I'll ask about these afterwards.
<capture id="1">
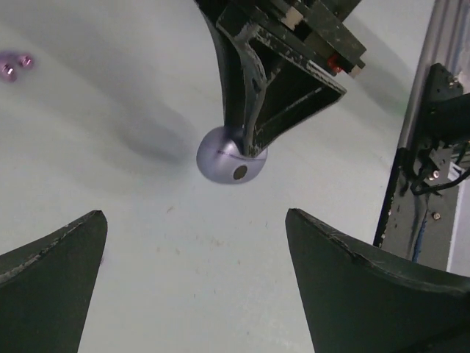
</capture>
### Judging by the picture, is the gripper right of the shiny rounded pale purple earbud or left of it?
Right

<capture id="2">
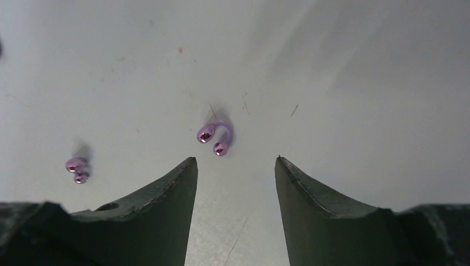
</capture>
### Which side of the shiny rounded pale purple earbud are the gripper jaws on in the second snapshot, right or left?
Right

